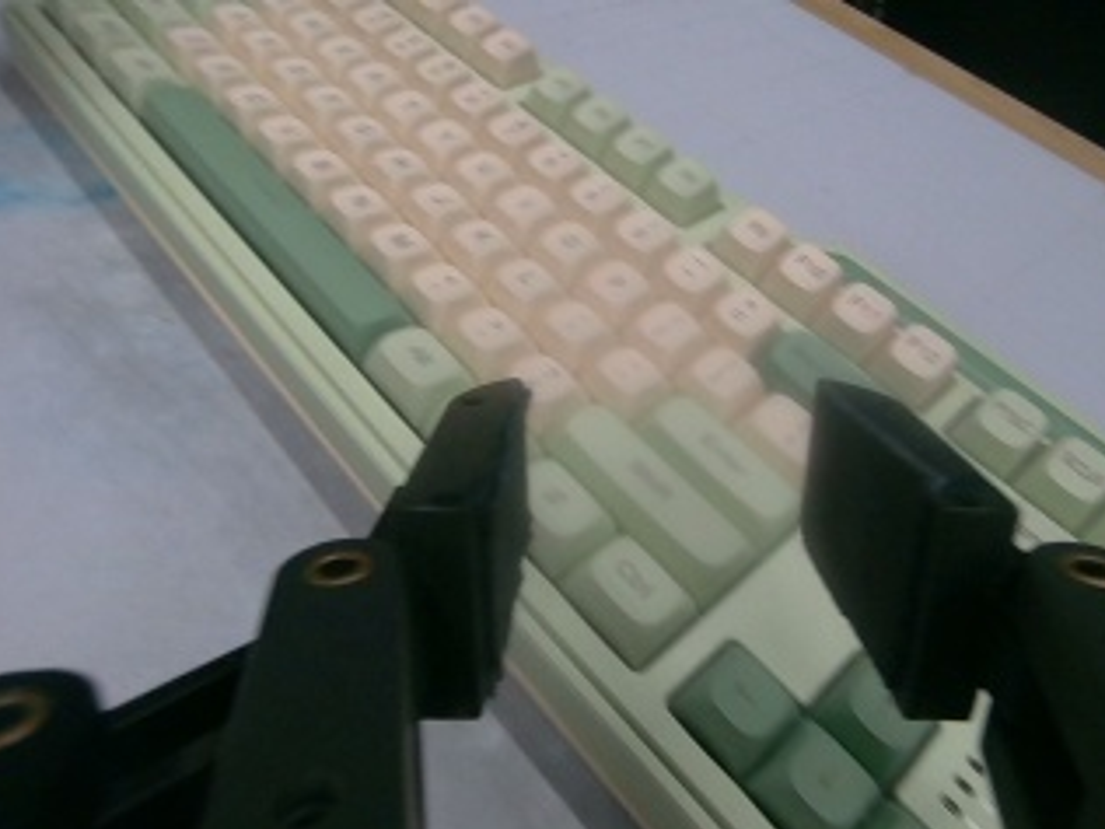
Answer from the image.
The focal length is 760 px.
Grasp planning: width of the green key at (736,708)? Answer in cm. 1.7 cm
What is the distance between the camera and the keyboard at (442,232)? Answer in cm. 20.5 cm, roughly.
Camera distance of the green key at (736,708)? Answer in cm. Roughly 13.5 cm.
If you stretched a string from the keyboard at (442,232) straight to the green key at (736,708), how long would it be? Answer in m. They're about 0.140 m apart.
